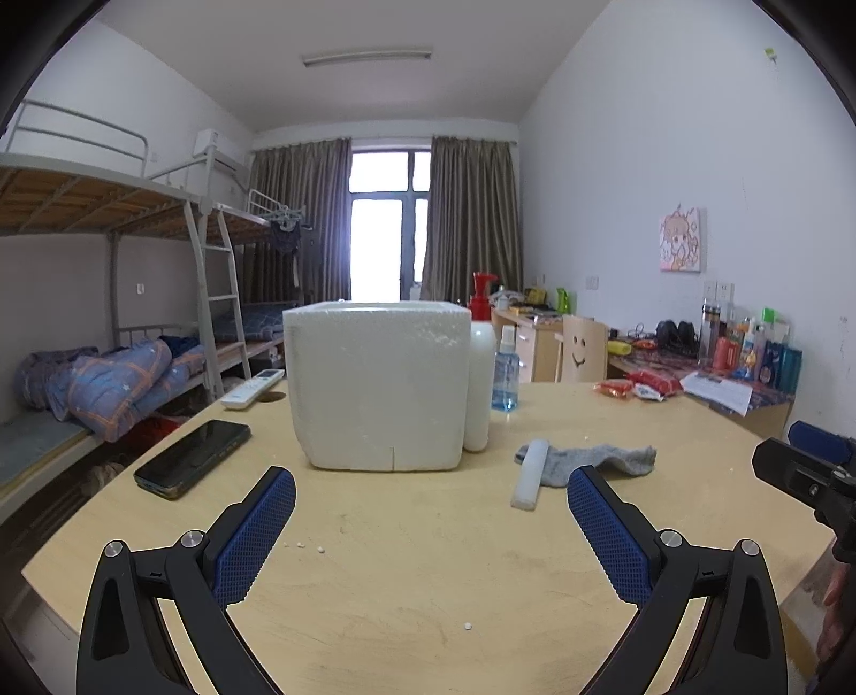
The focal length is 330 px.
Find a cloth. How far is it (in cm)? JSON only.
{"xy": [474, 221], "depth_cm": 347.4}
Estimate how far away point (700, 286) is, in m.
1.04
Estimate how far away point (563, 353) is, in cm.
127.4
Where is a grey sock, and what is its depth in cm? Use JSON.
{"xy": [637, 462], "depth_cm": 30.5}
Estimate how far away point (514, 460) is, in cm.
34.7
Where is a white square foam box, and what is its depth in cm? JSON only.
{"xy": [375, 375], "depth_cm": 29.4}
